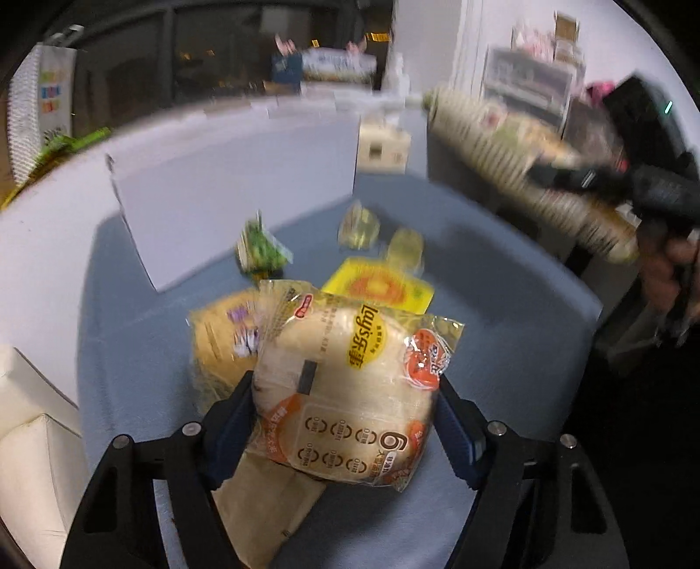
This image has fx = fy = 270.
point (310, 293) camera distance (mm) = 107
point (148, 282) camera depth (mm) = 216
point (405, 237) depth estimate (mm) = 248
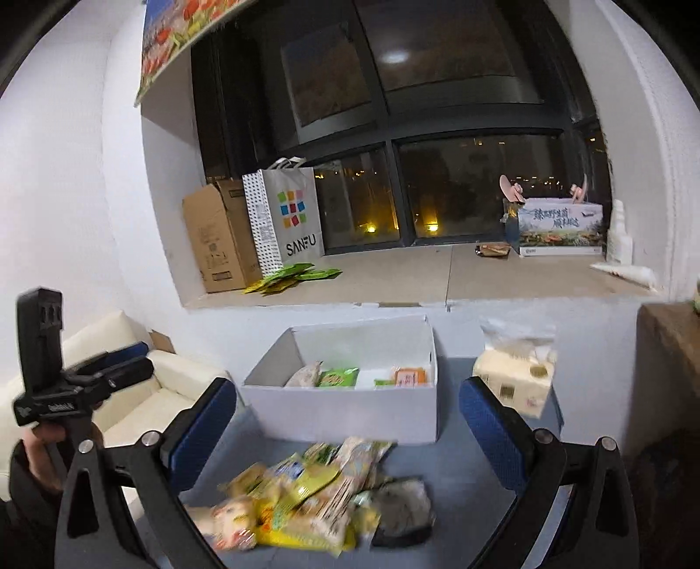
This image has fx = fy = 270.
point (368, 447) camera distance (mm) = 316
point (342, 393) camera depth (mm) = 332
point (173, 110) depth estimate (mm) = 733
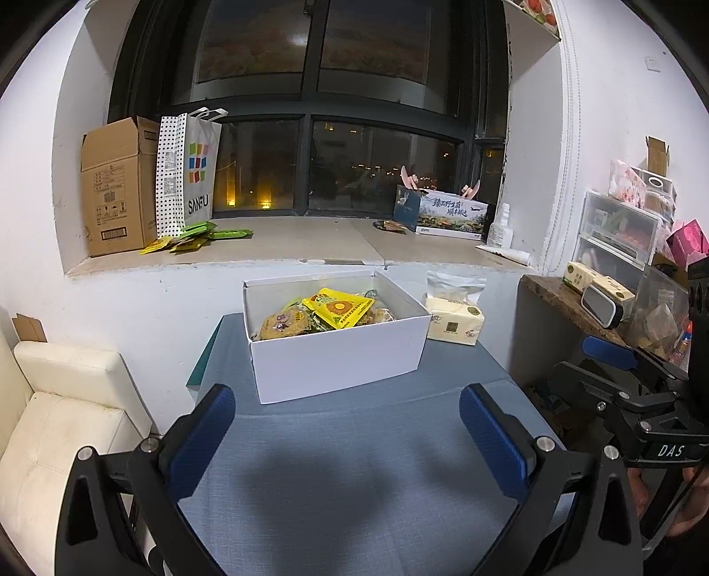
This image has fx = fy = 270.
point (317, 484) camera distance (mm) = 278
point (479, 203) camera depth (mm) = 907
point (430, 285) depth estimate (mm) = 563
